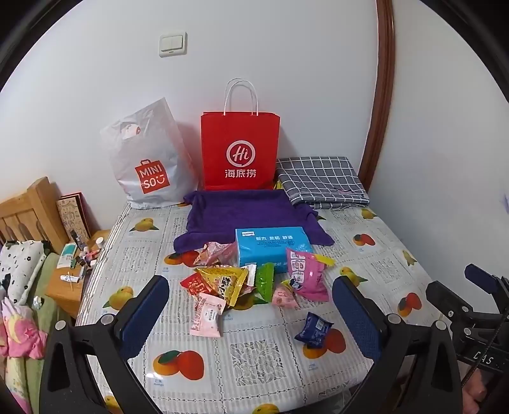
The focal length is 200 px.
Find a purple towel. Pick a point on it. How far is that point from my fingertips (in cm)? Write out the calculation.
Where the fingertips would meet: pixel (250, 272), depth ≈ 13.1 cm
Purple towel: pixel (216, 213), depth ≈ 56.7 cm
Forward = object depth - fingertip depth = 56.7 - 13.1 = 43.6 cm
Right of the fingertips ≈ -10.1 cm
Down from the fingertips ≈ -5.7 cm
Straight-line distance = √(forward² + right² + down²) = √(43.6² + (-10.1)² + (-5.7)²) = 45.1 cm
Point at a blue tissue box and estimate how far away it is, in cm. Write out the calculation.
Pixel: (260, 246)
Edge pixels: (238, 251), (311, 249)
Size in pixels = √((311 - 238)² + (251 - 249)²) = 73 px
Actual size ≈ 15.2 cm
Depth = focal length × actual size / size in pixels = 200 × 15.2 / 73 = 41.6 cm
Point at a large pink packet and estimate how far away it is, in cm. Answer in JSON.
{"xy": [304, 269], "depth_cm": 34.0}
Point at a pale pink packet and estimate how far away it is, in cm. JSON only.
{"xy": [211, 306], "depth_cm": 30.6}
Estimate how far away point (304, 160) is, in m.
0.71
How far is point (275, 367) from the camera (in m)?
0.24
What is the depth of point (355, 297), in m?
0.08
